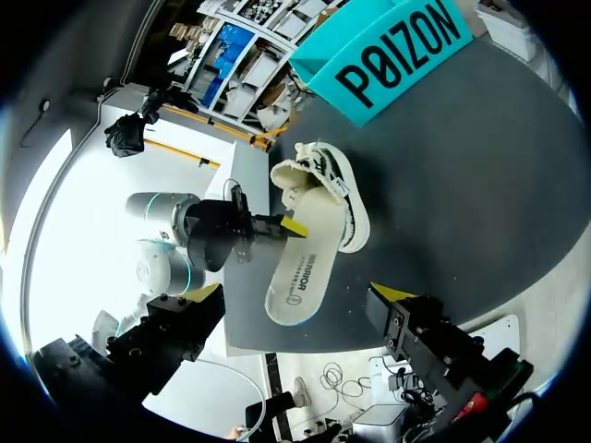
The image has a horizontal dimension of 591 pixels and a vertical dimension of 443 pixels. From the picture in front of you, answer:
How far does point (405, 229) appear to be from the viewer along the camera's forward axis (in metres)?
0.25

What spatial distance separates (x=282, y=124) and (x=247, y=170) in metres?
2.07

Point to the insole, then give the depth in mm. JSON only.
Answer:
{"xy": [295, 272], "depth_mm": 221}

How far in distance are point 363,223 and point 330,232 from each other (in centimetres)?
6.9

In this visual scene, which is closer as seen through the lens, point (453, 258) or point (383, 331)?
point (383, 331)

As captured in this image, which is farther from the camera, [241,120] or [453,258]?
[241,120]

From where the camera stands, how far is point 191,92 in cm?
191.7

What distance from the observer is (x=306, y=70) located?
416 mm

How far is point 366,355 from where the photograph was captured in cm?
88.8

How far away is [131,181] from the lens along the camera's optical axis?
1.32 m

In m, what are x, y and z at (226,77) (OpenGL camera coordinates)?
(-0.789, 1.587, -1.660)

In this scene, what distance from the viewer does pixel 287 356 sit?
55.40 inches

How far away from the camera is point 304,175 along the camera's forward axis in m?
0.34

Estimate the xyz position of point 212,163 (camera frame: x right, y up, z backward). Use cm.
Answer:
(-71.3, 47.1, -150.0)

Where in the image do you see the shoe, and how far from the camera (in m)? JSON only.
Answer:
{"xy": [319, 175], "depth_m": 0.298}

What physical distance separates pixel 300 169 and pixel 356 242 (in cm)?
14.5

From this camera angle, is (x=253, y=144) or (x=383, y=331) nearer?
(x=383, y=331)

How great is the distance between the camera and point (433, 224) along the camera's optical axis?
0.22 meters

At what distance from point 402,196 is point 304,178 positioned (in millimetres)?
170
